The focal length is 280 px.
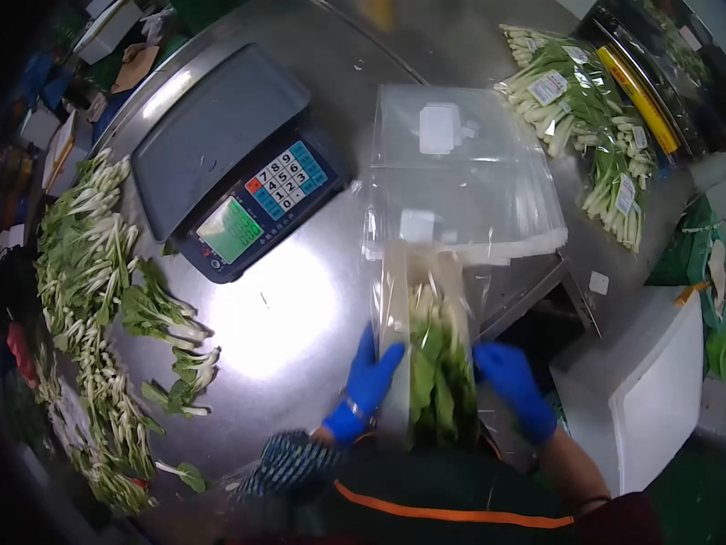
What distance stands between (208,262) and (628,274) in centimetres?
85.4

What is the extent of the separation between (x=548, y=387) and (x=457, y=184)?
0.65 m

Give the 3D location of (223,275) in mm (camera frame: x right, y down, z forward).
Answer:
(-252, 6, 455)

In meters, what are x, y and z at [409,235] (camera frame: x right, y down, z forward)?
(0.076, -0.062, 0.455)

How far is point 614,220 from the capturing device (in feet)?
1.31

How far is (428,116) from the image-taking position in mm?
449

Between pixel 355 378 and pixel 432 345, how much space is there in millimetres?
108

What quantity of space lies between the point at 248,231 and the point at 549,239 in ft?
1.75

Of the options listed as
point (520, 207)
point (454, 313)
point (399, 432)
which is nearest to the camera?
point (399, 432)

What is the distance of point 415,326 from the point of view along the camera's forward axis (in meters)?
0.36

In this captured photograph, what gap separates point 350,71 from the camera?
1.568ft

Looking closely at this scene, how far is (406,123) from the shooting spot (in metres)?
0.46

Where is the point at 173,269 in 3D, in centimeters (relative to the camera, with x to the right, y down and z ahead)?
(-41.6, -0.5, 50.6)

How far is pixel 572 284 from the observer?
1.464 feet

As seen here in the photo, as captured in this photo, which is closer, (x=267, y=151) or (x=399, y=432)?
(x=399, y=432)

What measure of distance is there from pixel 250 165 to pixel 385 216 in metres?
0.24

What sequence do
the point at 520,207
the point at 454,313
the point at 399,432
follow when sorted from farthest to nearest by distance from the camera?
1. the point at 520,207
2. the point at 454,313
3. the point at 399,432

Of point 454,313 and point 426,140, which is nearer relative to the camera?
point 454,313

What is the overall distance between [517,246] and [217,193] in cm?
51.0

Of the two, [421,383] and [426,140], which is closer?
[421,383]

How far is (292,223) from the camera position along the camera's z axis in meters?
0.46

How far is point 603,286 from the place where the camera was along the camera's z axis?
421 mm

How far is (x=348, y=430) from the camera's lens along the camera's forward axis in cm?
29.7
